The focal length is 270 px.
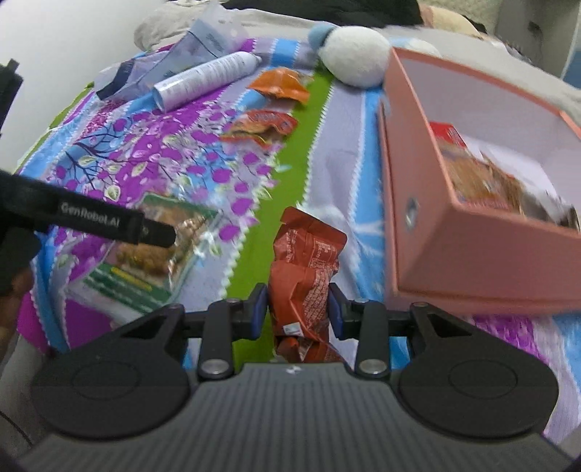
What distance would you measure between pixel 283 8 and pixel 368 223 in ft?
2.235

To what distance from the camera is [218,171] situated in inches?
11.55

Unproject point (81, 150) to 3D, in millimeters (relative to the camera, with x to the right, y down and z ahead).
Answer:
(-312, -109, 290)

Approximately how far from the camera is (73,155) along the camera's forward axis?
279mm

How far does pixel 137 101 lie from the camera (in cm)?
38.5

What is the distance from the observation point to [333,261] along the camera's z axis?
14.9cm

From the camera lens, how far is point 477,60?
1.567ft

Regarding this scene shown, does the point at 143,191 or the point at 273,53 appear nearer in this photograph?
the point at 143,191

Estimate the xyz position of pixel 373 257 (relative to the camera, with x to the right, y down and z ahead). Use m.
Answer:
(0.069, 0.028, 0.230)

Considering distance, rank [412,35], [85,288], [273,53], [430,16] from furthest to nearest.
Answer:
1. [430,16]
2. [412,35]
3. [273,53]
4. [85,288]

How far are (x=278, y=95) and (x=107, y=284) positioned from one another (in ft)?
1.088

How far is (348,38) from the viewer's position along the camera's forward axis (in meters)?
0.384

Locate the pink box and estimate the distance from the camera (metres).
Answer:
[472,261], 0.134 metres

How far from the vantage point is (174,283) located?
0.201 metres

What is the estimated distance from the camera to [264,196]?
0.270 metres

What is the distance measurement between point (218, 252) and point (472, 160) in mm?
298

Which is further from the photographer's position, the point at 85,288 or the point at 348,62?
the point at 348,62

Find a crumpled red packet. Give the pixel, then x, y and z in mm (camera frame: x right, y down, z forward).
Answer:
(307, 268), at (6, 22, 136)

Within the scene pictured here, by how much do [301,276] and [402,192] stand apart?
119 millimetres
